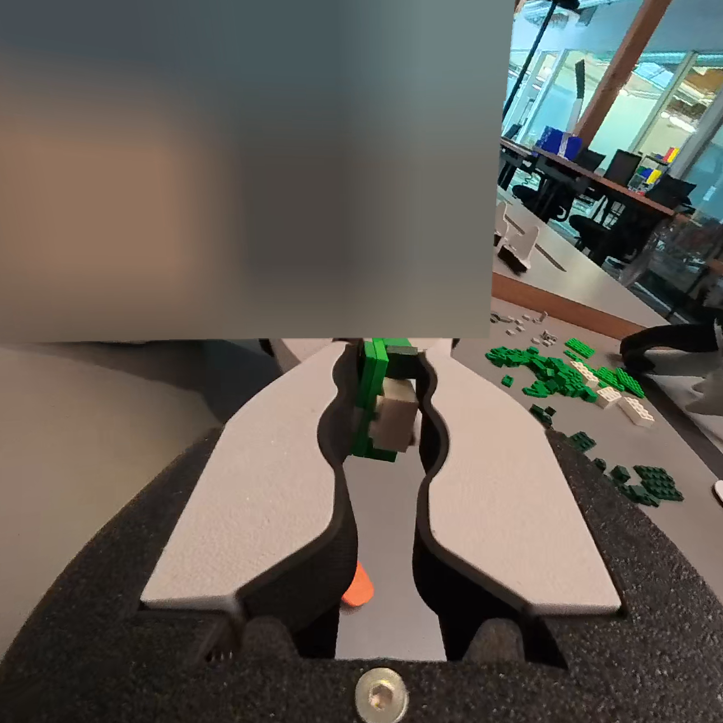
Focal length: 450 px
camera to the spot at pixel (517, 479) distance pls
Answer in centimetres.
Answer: 8.0cm
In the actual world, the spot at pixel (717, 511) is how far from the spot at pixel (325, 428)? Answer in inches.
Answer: 15.4in
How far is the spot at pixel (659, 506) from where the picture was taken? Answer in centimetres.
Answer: 31.5cm
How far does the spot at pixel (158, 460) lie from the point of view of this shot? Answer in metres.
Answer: 0.210m
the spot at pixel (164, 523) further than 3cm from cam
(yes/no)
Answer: Yes
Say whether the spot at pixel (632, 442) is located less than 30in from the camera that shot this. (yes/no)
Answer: Yes
